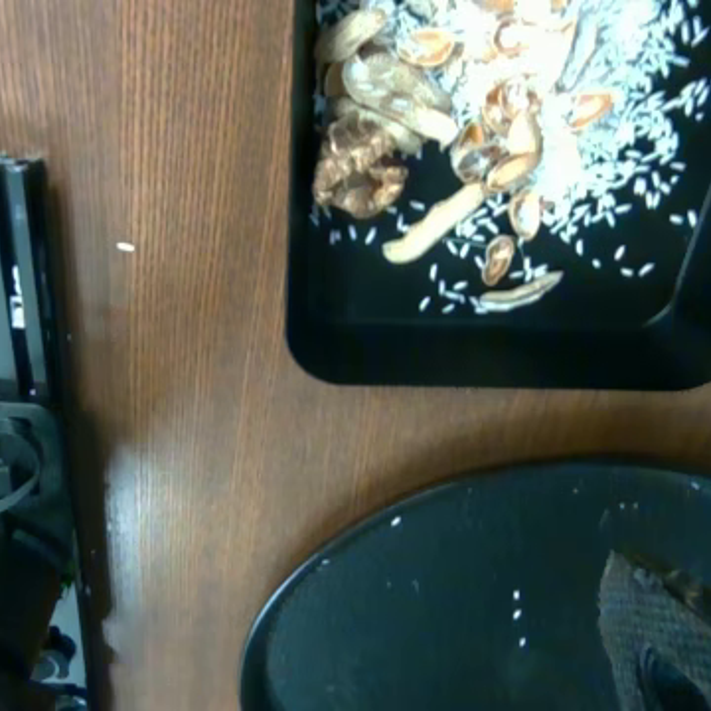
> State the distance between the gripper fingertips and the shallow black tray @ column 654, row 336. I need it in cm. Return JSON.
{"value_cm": 26.0}
